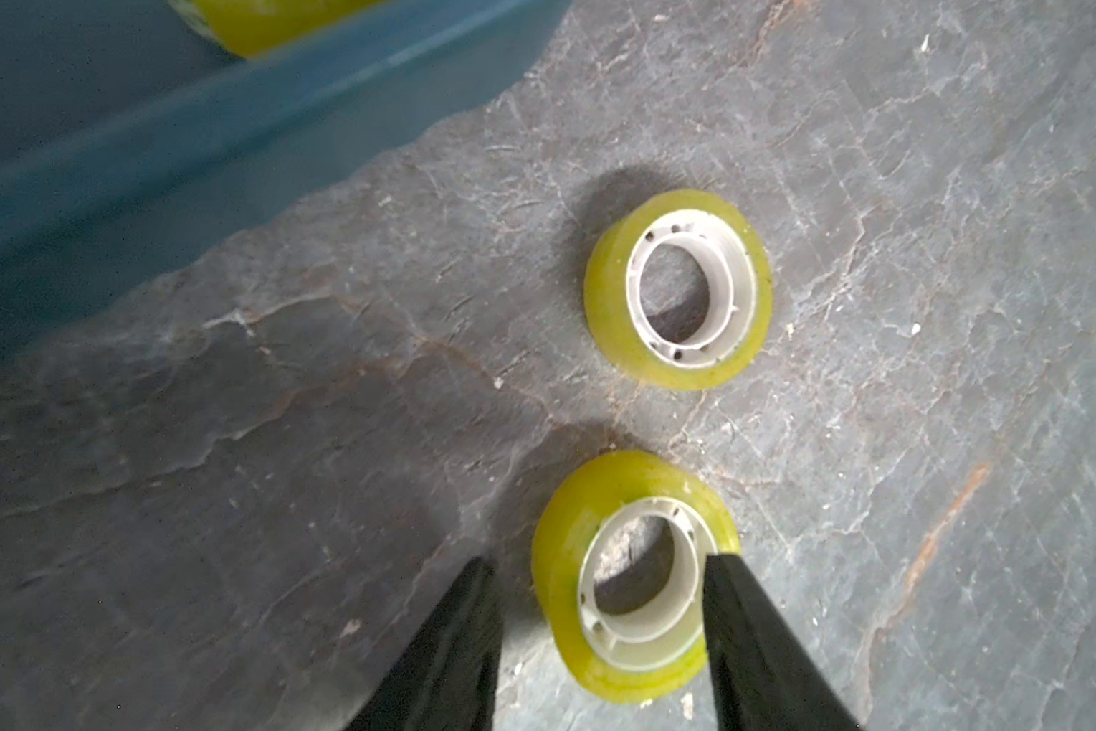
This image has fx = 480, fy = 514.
| the loose roll at pixel (575, 531) z-depth | 10.7 cm |
| estimated width of the spare roll at pixel (604, 300) | 4.8 cm |
| the spare roll at pixel (604, 300) ↔ the loose roll at pixel (575, 531) distance | 5.0 cm |
